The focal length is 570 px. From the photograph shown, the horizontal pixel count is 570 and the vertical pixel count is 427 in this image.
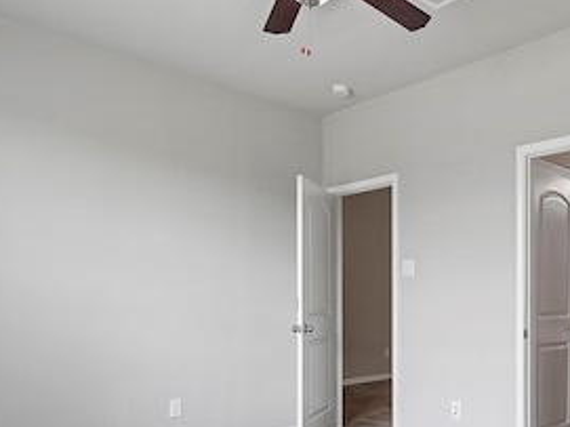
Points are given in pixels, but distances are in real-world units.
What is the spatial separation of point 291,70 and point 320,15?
827mm

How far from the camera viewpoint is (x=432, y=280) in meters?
3.91

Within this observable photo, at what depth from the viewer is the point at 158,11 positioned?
11.6ft

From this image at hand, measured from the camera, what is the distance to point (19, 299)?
147 inches

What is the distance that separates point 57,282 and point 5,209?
1.63 feet

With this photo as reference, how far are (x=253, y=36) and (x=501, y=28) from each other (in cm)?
148

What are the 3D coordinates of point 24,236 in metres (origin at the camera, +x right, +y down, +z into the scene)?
(-1.44, 0.17, 3.79)

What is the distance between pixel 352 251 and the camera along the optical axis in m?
7.15

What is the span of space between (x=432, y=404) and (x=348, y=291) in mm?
3243

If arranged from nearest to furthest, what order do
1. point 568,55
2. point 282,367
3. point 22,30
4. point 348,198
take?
point 568,55 → point 22,30 → point 282,367 → point 348,198

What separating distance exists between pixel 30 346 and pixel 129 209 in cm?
101

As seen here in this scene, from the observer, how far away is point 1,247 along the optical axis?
3.71 meters

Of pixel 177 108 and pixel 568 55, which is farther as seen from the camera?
pixel 177 108

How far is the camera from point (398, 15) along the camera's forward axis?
8.37 ft

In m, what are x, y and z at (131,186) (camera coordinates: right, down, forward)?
(-0.94, -0.15, 4.17)

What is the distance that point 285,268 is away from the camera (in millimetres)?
4763

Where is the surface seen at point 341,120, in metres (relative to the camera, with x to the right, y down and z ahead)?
(0.52, -0.76, 4.93)

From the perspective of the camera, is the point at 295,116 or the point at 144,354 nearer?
the point at 144,354

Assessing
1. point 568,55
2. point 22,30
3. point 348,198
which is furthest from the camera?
point 348,198

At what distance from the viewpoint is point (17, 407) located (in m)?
3.65

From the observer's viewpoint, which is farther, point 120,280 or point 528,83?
point 120,280

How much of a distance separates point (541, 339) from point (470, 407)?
26.3 inches

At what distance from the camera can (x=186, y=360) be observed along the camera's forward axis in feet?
13.9
